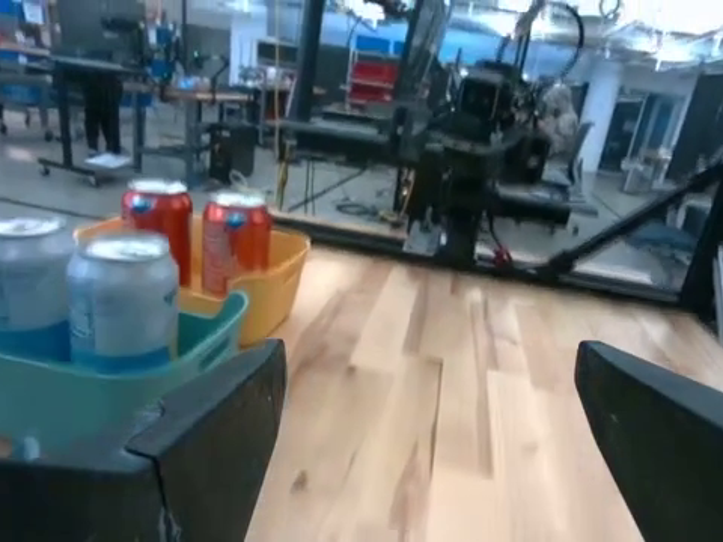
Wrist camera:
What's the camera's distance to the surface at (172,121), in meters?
Roughly 5.100m

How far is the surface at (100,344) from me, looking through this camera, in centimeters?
Roughly 30.8cm

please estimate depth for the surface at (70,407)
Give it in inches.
Roughly 10.9in

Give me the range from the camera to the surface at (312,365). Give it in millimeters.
Roughly 450mm

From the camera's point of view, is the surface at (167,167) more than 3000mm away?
Yes

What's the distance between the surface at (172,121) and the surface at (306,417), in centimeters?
Roughly 534.1cm

